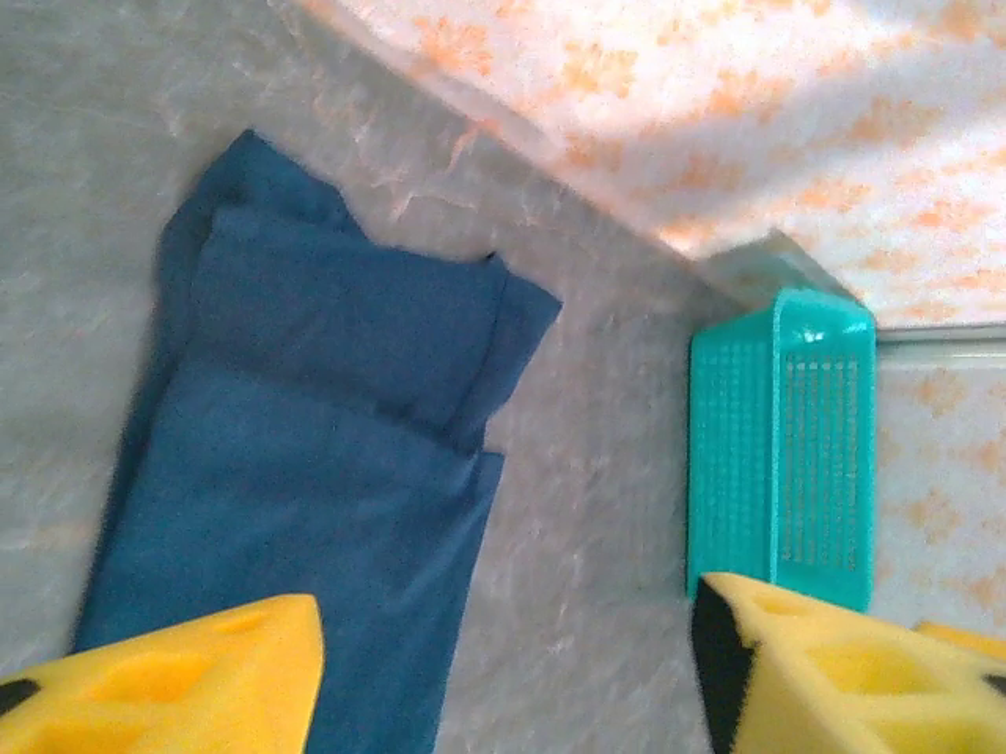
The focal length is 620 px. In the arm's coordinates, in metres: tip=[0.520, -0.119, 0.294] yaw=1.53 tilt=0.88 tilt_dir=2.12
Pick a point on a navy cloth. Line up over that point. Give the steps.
Navy cloth: at (330, 369)
Spot straight below the gripper: (102, 456)
Offset right in the image ≈ 0.108 m
Offset up in the image ≈ 0.040 m
Image right, in the arm's axes = (cos(yaw), sin(yaw)) = (cos(1.53), sin(1.53)) = (0.041, 0.999)
Image up, in the arm's axes = (-sin(yaw), cos(yaw)) = (-0.999, 0.041)
Move = offset right × image right + offset up × image up = 0.108 × (0.041, 0.999) + 0.040 × (-0.999, 0.041) = (-0.036, 0.110) m
New position = tip + move = (0.520, -0.119) + (-0.036, 0.110) = (0.484, -0.009) m
Distance to move = √((-0.036)² + 0.110²) = 0.116 m
Already lined up (within 0.02 m)? 0.116 ≥ 0.02, so no
